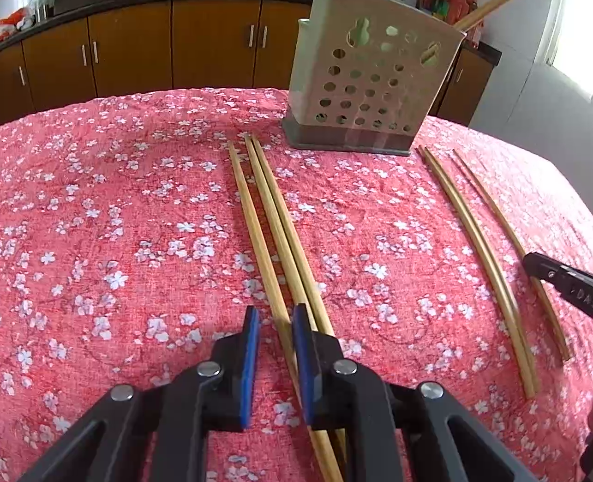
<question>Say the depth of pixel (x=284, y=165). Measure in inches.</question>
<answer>The depth is 8.5 inches.</answer>
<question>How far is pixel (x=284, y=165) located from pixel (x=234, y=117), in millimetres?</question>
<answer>~89 millimetres</answer>
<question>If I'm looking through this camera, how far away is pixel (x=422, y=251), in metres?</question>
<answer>I'd estimate 0.184 metres.</answer>
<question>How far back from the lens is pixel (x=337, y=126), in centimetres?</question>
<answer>The camera is 22.9 centimetres from pixel (x=337, y=126).</answer>
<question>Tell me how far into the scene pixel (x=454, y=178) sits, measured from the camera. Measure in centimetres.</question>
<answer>Approximately 26.9 centimetres.</answer>
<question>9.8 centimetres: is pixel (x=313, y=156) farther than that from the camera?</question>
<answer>Yep</answer>
